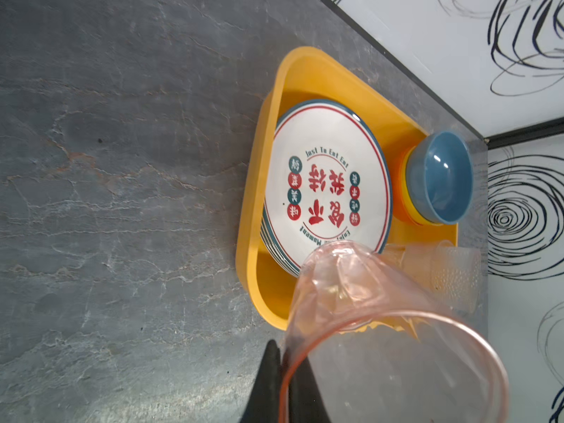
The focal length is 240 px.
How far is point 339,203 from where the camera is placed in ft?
0.971

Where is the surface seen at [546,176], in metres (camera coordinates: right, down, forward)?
(0.679, -0.085, 0.597)

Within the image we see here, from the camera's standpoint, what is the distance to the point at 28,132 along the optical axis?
0.573ft

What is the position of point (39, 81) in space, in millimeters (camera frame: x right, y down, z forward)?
(-180, -90, 180)

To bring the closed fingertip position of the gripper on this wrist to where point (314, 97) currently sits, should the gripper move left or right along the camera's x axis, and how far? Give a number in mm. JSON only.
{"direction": "right", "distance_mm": 38}

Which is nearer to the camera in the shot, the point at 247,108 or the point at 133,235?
the point at 133,235

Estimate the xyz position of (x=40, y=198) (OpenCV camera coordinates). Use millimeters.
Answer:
(-177, -9, 176)

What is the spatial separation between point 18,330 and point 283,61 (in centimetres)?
27.5

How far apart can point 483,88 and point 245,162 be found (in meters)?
0.589

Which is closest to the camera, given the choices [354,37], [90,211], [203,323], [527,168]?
[90,211]

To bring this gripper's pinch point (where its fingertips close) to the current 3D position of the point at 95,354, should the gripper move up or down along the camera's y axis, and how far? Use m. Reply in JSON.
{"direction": "down", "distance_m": 0.052}

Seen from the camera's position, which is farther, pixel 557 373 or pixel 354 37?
pixel 557 373

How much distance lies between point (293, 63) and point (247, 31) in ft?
0.336

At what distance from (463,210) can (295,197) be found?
0.244 m

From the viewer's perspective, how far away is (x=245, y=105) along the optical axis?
0.267m

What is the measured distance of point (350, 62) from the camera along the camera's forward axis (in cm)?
36.9

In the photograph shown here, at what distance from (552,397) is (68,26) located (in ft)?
3.274

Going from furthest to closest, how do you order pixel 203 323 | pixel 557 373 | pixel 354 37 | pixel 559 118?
pixel 559 118 > pixel 557 373 > pixel 354 37 > pixel 203 323

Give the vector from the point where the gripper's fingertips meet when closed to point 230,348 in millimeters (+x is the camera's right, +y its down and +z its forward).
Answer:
(-54, 79, 148)

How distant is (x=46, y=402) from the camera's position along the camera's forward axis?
0.556 feet

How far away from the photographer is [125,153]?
20.5 centimetres

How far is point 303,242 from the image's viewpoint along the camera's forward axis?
0.262 meters

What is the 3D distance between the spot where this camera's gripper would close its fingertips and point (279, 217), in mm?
156

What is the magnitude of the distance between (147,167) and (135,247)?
0.066 m

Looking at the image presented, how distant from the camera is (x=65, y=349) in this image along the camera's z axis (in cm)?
17.7

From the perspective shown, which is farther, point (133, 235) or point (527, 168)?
point (527, 168)

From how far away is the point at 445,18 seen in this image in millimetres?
394
